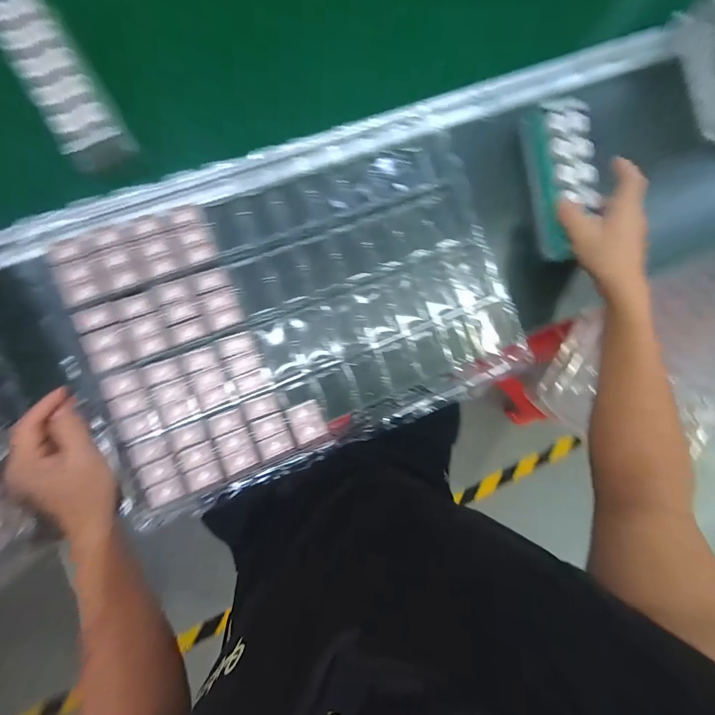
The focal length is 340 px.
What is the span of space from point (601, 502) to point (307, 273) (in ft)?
1.329

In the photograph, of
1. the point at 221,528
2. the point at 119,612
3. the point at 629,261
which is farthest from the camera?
the point at 221,528

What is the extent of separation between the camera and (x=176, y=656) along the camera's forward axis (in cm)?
36.0

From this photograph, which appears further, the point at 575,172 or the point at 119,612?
the point at 575,172

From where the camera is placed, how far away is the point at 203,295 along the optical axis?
39.4 cm

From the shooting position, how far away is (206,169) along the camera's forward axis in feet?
1.286

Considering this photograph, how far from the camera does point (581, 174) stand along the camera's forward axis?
1.400 feet

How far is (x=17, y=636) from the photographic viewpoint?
1.016m

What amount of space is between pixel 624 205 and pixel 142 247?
0.540 metres

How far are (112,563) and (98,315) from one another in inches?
9.95

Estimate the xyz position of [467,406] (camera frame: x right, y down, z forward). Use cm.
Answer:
(39.7, 17.8, 124.3)

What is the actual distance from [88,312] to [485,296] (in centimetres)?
46.2

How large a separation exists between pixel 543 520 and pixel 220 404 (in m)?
0.990

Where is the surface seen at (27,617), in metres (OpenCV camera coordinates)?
(-0.997, 0.785, 1.037)

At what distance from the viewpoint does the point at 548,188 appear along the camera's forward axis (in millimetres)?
444

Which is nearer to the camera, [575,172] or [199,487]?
[199,487]

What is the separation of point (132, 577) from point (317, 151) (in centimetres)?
50.6

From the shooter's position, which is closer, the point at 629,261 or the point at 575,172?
the point at 629,261

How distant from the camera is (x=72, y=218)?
37.1 cm

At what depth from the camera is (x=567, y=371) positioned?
679 mm

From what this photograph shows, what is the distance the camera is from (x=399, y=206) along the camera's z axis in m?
0.427

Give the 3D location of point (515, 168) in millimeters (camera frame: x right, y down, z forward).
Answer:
(216, -258, 468)

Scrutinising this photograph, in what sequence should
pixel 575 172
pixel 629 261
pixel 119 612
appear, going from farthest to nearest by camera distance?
1. pixel 575 172
2. pixel 629 261
3. pixel 119 612
